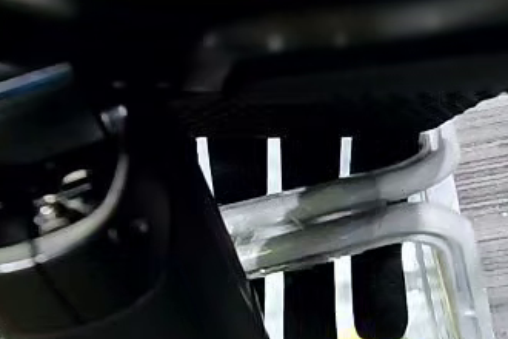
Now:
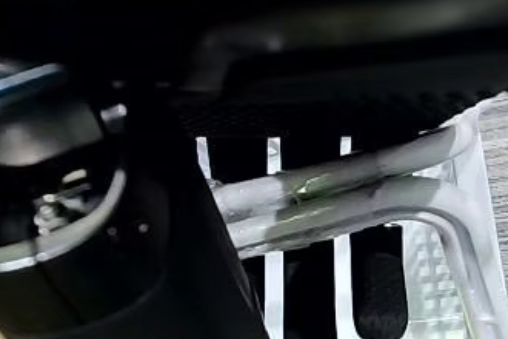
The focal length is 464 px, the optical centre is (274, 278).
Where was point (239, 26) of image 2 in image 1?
on the gripper
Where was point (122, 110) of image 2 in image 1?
on the gripper
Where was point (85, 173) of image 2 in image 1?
on the gripper
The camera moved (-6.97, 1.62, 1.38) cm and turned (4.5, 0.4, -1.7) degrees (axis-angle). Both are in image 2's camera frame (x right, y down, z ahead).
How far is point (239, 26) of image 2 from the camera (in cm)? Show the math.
Same point in image 1: it moves with the camera, so can't triangulate
Depth ≈ 4.7 cm
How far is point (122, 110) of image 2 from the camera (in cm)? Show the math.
Same point in image 1: it moves with the camera, so can't triangulate
Depth ≈ 5.6 cm
